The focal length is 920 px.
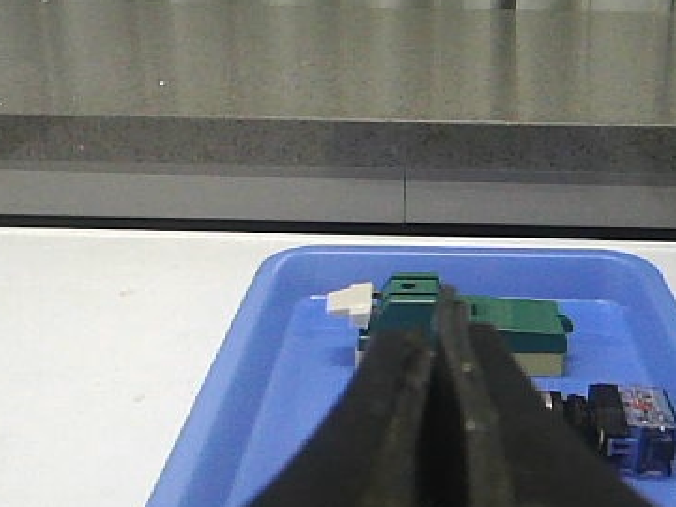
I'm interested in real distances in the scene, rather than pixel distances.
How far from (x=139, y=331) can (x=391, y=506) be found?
0.541m

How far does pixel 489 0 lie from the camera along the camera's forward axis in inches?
49.12

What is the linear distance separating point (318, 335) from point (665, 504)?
0.780 feet

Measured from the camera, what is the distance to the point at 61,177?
760 millimetres

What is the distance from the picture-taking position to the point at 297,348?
570 mm

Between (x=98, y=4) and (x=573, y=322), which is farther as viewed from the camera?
(x=98, y=4)

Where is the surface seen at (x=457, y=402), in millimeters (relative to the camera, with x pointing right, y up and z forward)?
(13, -16, 99)

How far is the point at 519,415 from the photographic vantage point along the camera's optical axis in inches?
3.64

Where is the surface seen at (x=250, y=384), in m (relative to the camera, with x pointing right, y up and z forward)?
(-0.046, -0.069, 0.509)

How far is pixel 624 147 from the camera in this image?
69.1cm

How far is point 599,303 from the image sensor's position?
1.995ft

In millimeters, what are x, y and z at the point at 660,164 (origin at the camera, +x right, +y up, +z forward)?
(250, 69, 694)

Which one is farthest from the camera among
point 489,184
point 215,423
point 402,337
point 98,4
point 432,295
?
point 98,4

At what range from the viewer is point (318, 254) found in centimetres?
62.8

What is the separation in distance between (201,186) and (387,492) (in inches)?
26.89

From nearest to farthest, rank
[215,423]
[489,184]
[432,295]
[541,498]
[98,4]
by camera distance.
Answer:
[541,498] → [215,423] → [432,295] → [489,184] → [98,4]

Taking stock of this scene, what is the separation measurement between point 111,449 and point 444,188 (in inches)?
13.50

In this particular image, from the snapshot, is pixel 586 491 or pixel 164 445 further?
pixel 164 445

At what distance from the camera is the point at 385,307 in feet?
1.708

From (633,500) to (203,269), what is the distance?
624mm

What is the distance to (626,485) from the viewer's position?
0.078 metres

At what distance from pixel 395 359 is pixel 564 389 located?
0.426m
